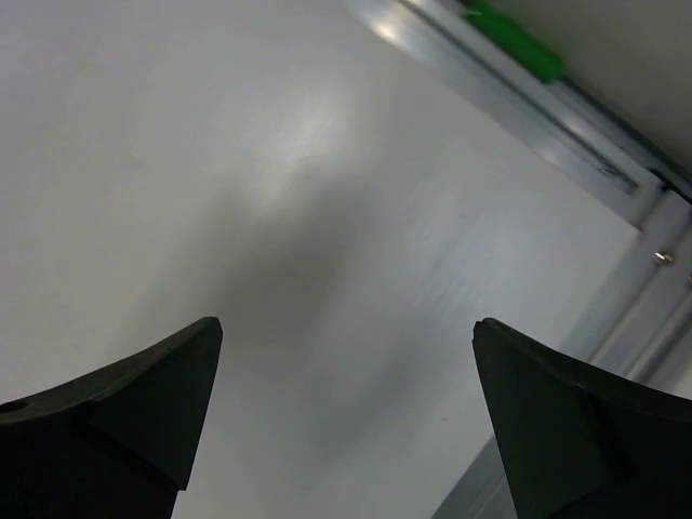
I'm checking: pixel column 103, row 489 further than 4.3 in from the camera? nope
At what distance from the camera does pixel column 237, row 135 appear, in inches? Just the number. 8.6
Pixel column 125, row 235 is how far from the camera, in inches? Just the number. 8.7
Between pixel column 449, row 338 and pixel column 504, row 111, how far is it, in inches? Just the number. 5.3
